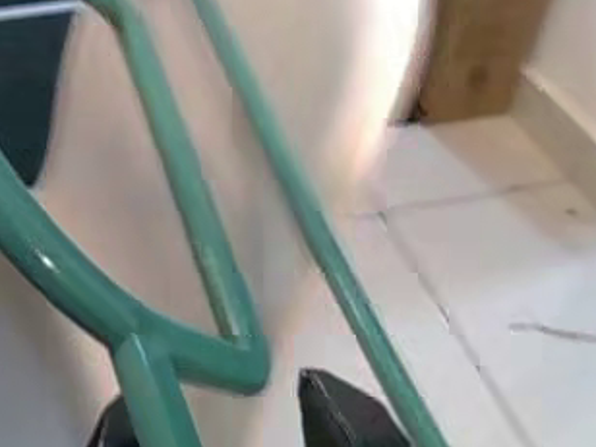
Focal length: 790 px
1. Tell me the distance from the camera to the point at (x=393, y=47). Give it in cm.
~26.8 centimetres
2. Tell me the distance from the camera to the point at (x=213, y=374). Give it in cm.
~11.1 centimetres
3. Tell me the distance from the camera to the point at (x=511, y=432). Give it in cm.
~108.2 centimetres
4. Tell me the distance from the camera to the point at (x=353, y=134). Give it in cm.
~25.8 centimetres
